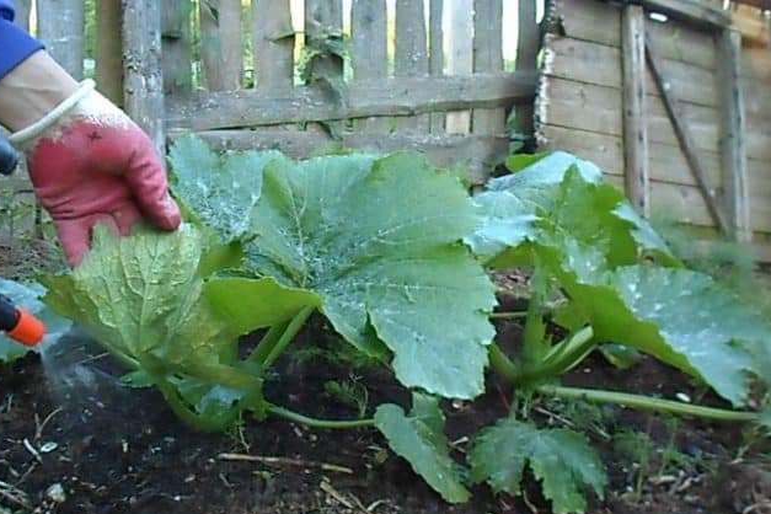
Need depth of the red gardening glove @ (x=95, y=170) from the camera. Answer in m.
1.40

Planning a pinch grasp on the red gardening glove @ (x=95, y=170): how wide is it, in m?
0.12

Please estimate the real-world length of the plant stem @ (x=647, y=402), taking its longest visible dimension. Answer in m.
0.24

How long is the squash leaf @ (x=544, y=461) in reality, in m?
0.14

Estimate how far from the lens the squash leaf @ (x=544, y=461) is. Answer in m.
1.41

